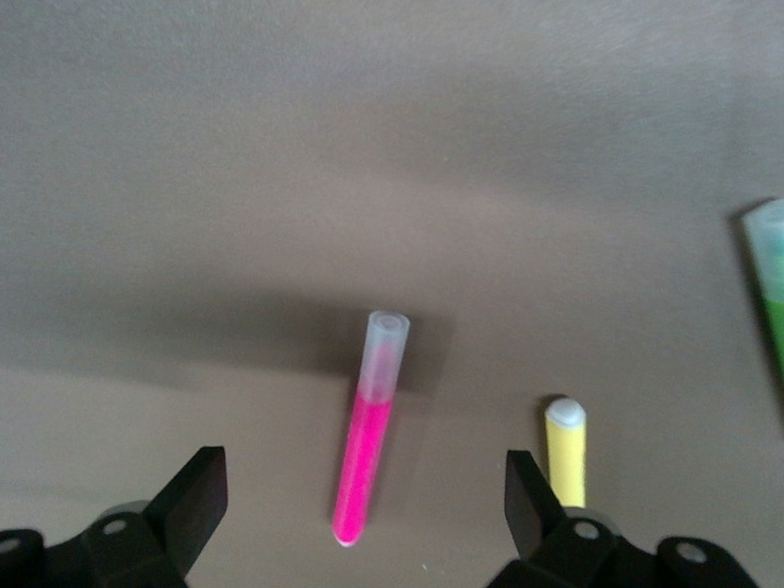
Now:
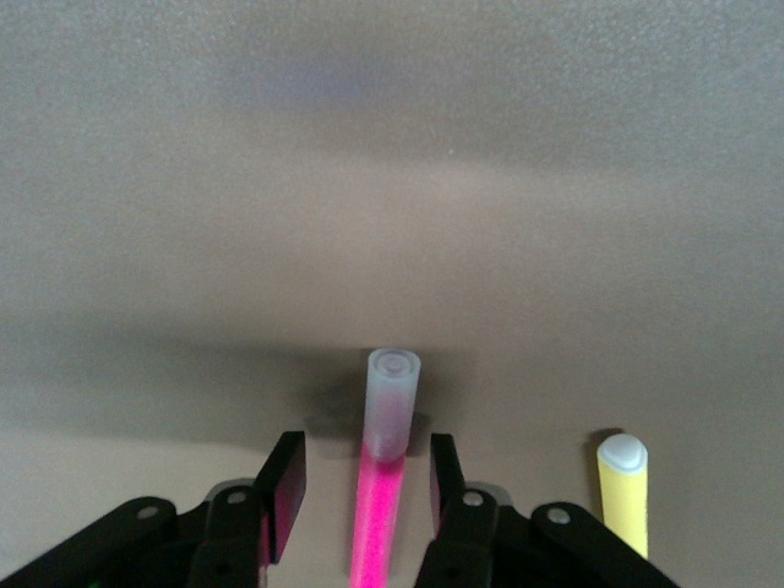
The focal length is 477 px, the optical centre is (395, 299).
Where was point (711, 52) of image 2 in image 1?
[632, 107]
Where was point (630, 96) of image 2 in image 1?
[577, 131]
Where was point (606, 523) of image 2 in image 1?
[550, 474]
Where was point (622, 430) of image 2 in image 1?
[567, 396]
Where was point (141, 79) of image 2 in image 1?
[229, 87]
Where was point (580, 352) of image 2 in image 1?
[535, 324]
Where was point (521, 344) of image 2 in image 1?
[490, 314]
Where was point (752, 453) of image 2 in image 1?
[667, 421]
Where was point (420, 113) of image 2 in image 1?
[428, 130]
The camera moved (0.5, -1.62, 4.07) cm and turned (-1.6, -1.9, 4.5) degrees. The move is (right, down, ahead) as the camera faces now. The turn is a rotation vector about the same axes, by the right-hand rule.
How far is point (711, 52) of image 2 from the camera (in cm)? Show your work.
Same point in image 1: (632, 107)
Lens distortion: small
Without the rotation = (632, 107) rotated by (1.6, 1.9, -4.5) degrees = (638, 69)
Shift in x = 638 - 711 = -73 px
Pixels from centre = 638 - 395 = 243 px
Depth = (focal length · move right - pixels from centre · move ahead) / shift = (477 · 0.5 - 243 · 4.07) / (-73) = (238.5 - 989.01) / (-73) = -750.51 / (-73) = 10.3 cm
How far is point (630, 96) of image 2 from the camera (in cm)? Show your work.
Same point in image 1: (577, 131)
Lens distortion: small
Without the rotation = (577, 131) rotated by (1.6, 1.9, -4.5) degrees = (583, 99)
Shift in x = 583 - 630 = -47 px
Pixels from centre = 583 - 395 = 188 px
Depth = (focal length · move right - pixels from centre · move ahead) / shift = (477 · 0.5 - 188 · 4.07) / (-47) = (238.5 - 765.16) / (-47) = -526.66 / (-47) = 11.2 cm
